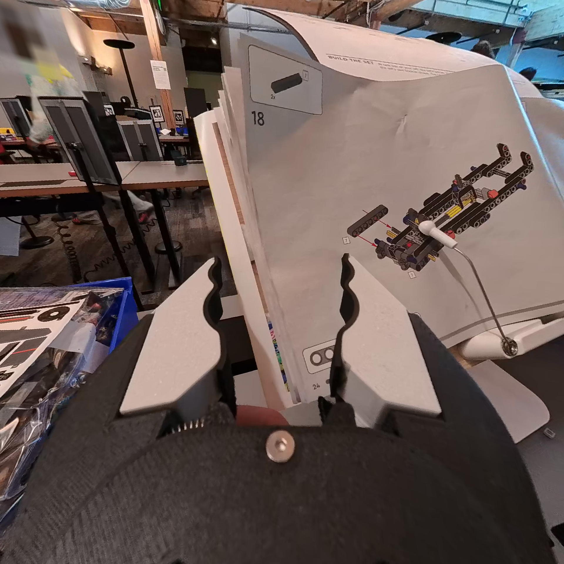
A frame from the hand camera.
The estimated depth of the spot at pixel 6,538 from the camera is thirteen centimetres.
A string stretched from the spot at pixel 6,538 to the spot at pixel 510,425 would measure forty-five centimetres.
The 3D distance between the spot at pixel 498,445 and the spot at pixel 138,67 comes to seven hundred twenty-eight centimetres.
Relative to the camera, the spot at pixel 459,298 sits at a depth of sixteen centimetres.
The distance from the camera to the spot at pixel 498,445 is five centimetres.
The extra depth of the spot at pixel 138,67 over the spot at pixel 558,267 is four hundred seventy-five centimetres.
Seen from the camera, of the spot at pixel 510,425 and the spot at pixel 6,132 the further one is the spot at pixel 6,132.
